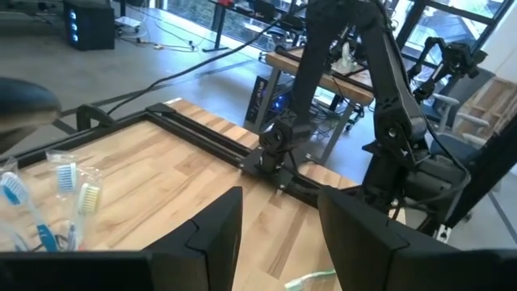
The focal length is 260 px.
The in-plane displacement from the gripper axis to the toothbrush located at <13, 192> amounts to 22.7 cm to the left and 5.9 cm down.
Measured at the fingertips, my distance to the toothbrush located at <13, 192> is 25.6 cm.
